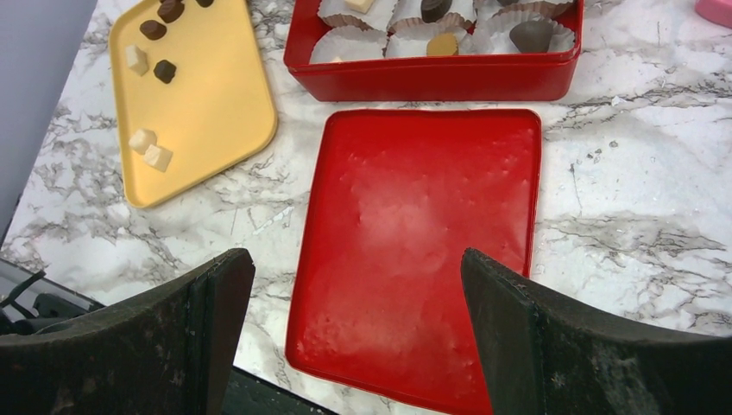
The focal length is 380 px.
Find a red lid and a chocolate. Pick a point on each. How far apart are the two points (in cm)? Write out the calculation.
Red lid: at (425, 181), depth ≈ 33.9 cm
Chocolate: at (532, 34), depth ≈ 31.2 cm
Difference in the image plane ≈ 14.9 cm
Depth difference = 33.9 - 31.2 = 2.7 cm
Total distance = √(difference in the image plane² + depth difference²) = √(14.9² + 2.7²) = 15.1 cm
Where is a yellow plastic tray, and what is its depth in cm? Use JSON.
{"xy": [209, 114], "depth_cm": 44.8}
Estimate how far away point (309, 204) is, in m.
0.37
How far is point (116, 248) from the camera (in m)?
0.46
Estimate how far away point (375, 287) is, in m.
0.33
